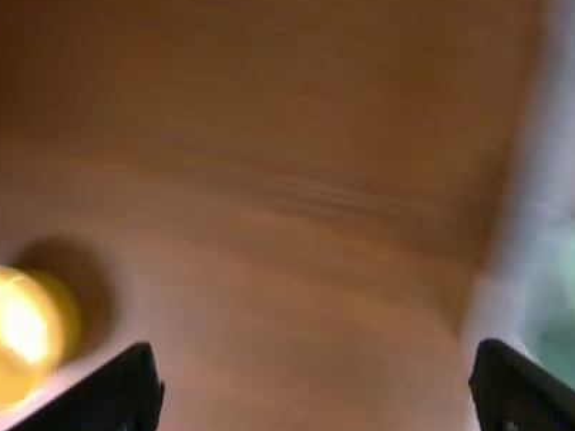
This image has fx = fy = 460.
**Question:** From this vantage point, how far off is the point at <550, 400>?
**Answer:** About 65 mm

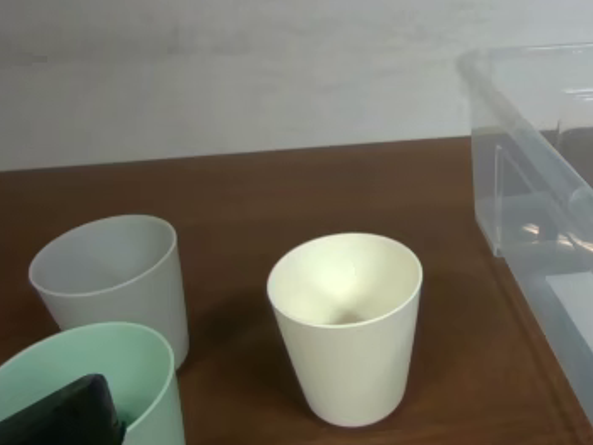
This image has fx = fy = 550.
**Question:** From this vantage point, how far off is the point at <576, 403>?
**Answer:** About 286 mm

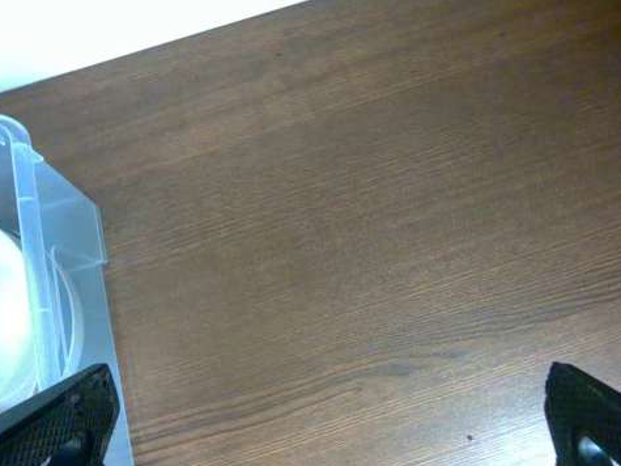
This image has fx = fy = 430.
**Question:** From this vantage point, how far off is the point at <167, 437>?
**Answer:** About 385 mm

